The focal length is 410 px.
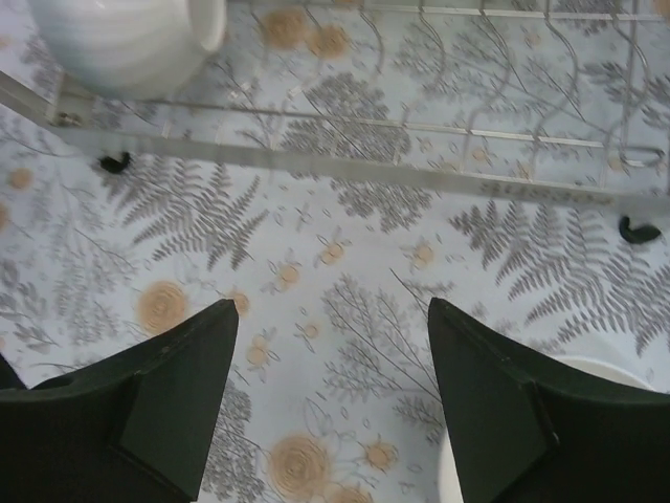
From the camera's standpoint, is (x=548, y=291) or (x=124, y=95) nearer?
(x=124, y=95)

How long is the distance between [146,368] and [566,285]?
0.258 m

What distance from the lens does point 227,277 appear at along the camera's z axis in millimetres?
296

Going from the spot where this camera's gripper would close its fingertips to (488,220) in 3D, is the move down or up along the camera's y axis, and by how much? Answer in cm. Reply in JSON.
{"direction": "up", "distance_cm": 4.3}

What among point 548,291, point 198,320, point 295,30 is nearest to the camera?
point 198,320

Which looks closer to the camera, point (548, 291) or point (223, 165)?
point (548, 291)

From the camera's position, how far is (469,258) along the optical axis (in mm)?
274

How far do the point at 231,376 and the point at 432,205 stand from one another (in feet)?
0.597

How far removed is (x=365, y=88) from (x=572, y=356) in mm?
231

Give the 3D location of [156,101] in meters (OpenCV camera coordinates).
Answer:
(-0.146, -0.126, 0.332)

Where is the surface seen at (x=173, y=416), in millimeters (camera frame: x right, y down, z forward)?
(-37, 37, 94)

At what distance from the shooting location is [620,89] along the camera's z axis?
278 mm

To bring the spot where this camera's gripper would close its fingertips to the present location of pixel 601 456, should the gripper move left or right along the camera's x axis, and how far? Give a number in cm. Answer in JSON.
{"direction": "right", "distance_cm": 3.8}

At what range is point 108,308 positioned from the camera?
306mm

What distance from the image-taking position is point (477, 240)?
0.901ft

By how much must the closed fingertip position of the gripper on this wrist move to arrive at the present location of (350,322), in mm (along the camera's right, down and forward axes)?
(11, 25, 129)

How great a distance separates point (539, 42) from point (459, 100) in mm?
71

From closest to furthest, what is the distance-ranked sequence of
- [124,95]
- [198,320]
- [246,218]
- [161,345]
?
1. [161,345]
2. [198,320]
3. [124,95]
4. [246,218]

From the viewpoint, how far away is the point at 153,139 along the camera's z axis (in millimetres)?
312

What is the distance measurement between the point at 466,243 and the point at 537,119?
0.331ft

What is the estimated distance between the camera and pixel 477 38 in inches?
11.82

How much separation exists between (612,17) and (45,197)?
452mm

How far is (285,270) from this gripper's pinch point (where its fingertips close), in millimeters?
146

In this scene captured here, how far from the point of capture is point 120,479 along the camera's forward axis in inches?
2.85

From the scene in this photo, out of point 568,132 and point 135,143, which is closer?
point 568,132

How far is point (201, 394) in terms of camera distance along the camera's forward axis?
11.2 cm

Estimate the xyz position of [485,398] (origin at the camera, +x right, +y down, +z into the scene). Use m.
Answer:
(0.034, 0.033, 0.094)
